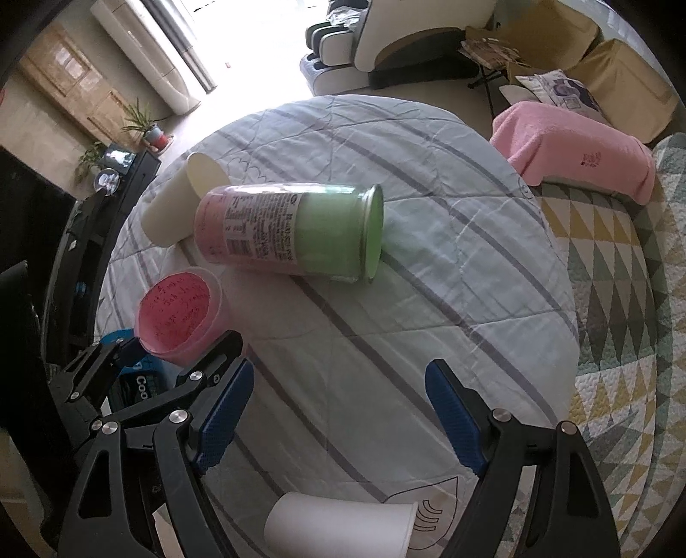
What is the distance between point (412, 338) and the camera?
0.571 ft

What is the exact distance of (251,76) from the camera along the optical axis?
1.619 meters

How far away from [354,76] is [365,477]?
5.605 feet

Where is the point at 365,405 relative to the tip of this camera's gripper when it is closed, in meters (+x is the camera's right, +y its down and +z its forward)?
(0.017, 0.039, 0.039)

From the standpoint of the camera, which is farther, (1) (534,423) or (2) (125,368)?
(2) (125,368)

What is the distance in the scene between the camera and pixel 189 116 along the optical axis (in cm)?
165.6

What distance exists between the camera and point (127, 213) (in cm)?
122.4

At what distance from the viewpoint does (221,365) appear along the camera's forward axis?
127 millimetres

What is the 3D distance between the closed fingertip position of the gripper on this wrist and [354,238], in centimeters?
6.9

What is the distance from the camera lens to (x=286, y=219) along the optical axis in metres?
0.150

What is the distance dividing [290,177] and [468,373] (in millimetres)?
227

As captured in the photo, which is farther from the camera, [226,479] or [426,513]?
[226,479]

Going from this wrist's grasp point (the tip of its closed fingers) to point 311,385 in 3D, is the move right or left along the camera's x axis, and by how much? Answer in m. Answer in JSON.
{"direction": "left", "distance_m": 0.020}

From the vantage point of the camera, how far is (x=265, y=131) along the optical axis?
0.268 meters

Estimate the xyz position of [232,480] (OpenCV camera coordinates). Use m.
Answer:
(-0.089, 0.156, 0.169)

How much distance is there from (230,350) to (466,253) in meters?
0.175

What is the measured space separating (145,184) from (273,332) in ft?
6.220

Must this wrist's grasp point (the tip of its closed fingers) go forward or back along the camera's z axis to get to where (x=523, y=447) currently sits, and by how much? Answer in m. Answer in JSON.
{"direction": "back", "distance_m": 0.076}

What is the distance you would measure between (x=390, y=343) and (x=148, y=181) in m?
1.998

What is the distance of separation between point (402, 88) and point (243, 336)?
168.9cm

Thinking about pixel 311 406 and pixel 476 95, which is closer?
pixel 311 406

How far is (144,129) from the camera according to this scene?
137.9 cm

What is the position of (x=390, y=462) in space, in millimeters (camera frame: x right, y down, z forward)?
(36, 115, 153)

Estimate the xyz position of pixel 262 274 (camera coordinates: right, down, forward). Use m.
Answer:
(-0.063, -0.017, 0.214)

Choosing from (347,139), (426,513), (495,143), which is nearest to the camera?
(426,513)

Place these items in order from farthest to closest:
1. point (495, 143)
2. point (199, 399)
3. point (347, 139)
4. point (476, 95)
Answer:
point (476, 95) → point (495, 143) → point (347, 139) → point (199, 399)

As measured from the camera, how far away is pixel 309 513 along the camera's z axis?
118mm
